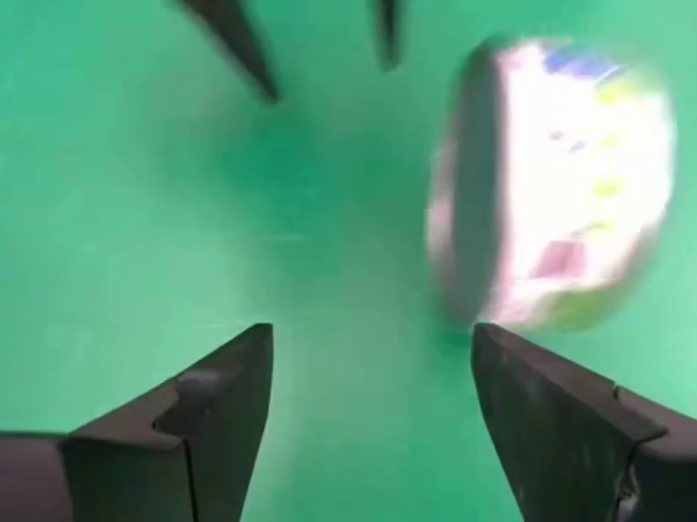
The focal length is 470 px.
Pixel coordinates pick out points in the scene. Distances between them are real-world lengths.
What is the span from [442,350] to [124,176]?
0.481 ft

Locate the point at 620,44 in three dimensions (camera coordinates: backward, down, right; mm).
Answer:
(-234, -105, 131)

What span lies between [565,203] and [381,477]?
0.096m

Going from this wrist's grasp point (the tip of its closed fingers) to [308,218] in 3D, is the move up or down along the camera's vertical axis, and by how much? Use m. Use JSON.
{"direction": "up", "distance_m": 0.037}

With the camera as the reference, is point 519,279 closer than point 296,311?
Yes

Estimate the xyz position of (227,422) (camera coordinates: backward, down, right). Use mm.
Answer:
(-72, 25, -19)

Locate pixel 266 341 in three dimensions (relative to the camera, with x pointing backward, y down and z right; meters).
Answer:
(-0.096, 0.017, -0.017)

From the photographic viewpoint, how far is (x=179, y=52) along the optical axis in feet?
0.744

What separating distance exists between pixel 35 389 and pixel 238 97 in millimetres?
145

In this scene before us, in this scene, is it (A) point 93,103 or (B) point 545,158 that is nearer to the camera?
(B) point 545,158

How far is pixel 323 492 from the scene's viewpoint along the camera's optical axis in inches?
5.65

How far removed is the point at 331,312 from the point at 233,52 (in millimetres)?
103

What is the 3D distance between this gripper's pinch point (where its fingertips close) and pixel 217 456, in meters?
0.048

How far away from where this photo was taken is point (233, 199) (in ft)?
0.622

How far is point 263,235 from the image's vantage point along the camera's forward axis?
0.598 ft

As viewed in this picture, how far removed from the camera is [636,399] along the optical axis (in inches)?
2.83

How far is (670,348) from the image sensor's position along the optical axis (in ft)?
0.548

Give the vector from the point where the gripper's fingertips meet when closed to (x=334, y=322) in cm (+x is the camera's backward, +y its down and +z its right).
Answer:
(-5.8, 0.2, -0.8)

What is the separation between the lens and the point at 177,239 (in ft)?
0.592

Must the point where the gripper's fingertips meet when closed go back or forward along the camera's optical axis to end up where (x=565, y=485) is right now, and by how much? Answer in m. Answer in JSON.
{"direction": "back", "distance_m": 0.041}

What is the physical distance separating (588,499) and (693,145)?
0.200 meters

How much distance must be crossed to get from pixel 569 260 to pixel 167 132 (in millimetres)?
170

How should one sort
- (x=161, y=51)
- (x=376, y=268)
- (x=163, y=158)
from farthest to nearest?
(x=161, y=51), (x=163, y=158), (x=376, y=268)

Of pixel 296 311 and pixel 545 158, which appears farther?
pixel 296 311

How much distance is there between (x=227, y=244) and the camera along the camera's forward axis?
180 mm

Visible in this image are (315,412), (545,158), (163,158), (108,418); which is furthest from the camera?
(163,158)

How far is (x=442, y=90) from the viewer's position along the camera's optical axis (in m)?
0.219
